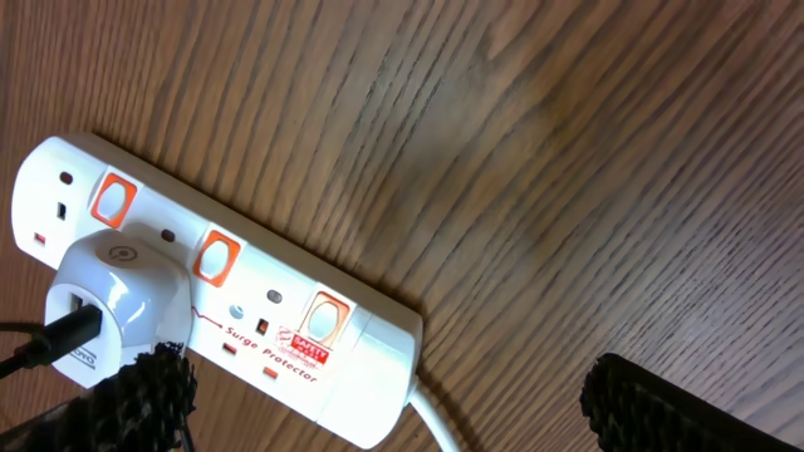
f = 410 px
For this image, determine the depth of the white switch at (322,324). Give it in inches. I'd say 6.8in.
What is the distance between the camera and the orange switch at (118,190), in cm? 18.1cm, roughly.
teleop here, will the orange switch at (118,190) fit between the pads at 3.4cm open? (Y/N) Y
